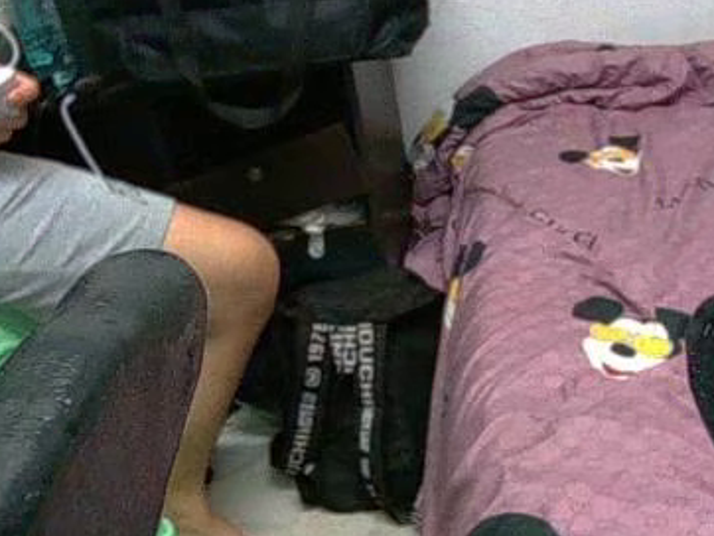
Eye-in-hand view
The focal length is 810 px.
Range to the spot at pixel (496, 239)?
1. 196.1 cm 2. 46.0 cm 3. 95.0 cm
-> 3.
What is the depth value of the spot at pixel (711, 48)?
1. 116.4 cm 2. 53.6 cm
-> 1.
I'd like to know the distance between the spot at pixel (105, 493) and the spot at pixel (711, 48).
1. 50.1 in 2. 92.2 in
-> 1.
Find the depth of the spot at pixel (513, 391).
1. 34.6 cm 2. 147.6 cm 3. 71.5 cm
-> 3.
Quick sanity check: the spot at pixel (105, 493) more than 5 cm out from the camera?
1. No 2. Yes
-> 2.
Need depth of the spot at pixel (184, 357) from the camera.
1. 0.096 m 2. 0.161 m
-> 1.
